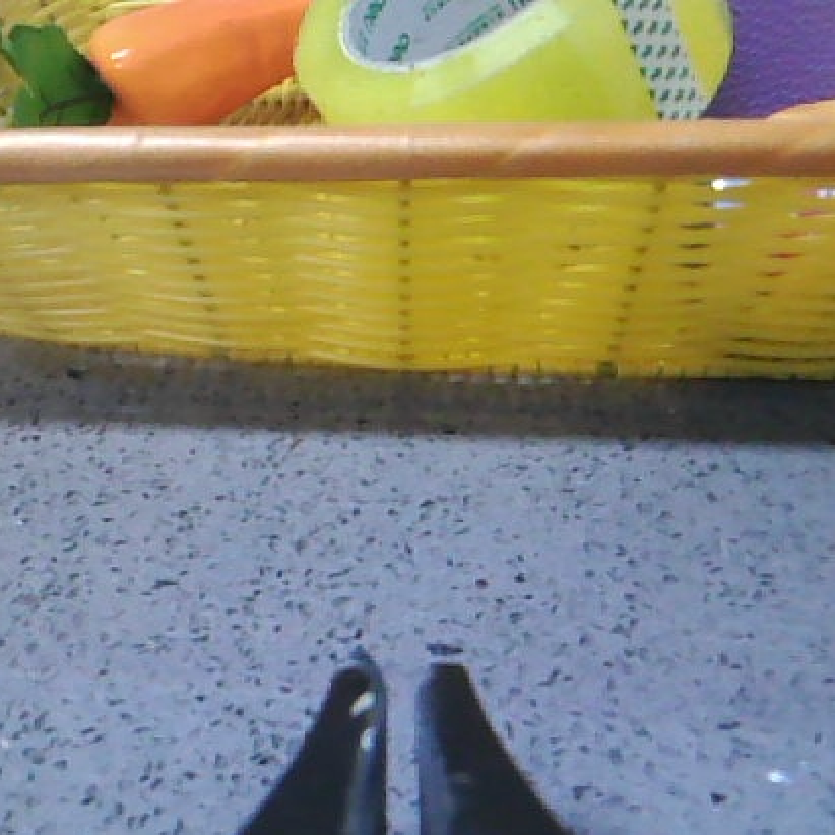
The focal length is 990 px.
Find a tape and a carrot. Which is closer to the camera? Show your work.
Tape: at (494, 49), depth ≈ 23.4 cm
Carrot: at (189, 49), depth ≈ 32.9 cm
Compare the depths: 23.4 < 32.9
Closer to the camera: tape
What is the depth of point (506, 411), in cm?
23.3
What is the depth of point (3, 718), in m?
0.173
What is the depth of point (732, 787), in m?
0.160
